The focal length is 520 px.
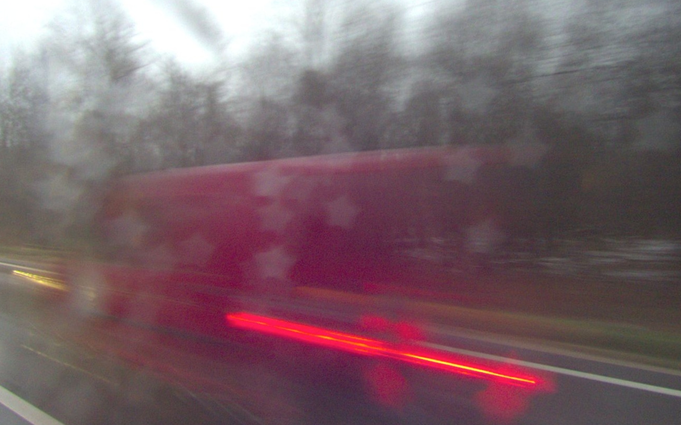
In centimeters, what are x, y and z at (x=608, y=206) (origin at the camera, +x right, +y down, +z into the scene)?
(100, -2, 203)

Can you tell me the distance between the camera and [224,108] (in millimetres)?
30143

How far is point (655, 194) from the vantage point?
1.89 metres

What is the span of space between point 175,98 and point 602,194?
35214mm

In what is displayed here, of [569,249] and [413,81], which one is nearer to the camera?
[569,249]

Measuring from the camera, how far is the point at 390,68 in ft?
7.76

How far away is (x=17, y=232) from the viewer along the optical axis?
87.9ft

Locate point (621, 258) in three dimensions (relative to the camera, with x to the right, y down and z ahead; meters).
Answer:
(1.01, 0.16, 1.97)

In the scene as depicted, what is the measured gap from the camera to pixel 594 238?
2.03 metres

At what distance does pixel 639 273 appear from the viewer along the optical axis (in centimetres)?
192

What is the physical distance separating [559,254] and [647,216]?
321 mm

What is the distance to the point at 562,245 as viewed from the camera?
81.9 inches

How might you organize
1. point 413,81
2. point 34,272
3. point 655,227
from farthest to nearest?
point 34,272
point 413,81
point 655,227

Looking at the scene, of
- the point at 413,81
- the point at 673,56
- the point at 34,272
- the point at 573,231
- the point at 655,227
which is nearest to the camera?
the point at 655,227

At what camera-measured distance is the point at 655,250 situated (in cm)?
194

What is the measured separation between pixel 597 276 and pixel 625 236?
17 centimetres

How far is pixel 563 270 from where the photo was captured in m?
2.08

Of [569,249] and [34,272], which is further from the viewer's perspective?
[34,272]

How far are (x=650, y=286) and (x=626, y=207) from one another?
0.28m

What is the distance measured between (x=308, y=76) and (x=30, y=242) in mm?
28078

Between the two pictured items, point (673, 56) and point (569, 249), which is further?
point (673, 56)

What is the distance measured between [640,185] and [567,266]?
1.26ft

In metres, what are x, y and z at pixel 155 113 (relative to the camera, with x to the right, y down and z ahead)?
(-11.03, -5.76, 30.30)
